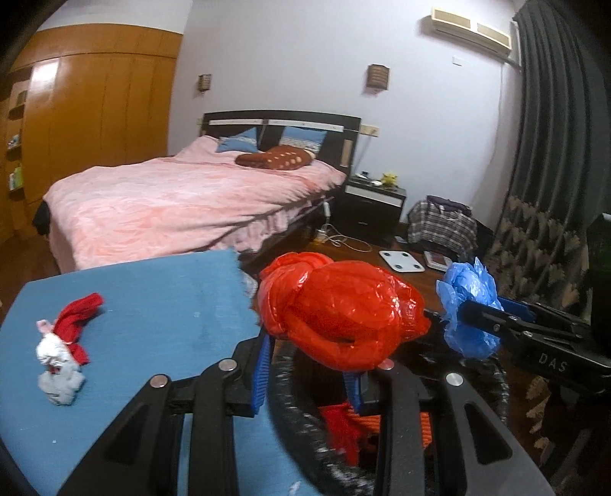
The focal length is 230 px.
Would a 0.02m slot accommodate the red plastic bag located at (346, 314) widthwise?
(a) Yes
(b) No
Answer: b
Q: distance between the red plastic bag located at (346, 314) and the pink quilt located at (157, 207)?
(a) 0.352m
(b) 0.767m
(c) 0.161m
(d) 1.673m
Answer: b
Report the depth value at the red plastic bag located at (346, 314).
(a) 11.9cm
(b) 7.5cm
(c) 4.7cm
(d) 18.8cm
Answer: b
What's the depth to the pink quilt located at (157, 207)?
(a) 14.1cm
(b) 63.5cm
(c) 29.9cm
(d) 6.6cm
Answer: b
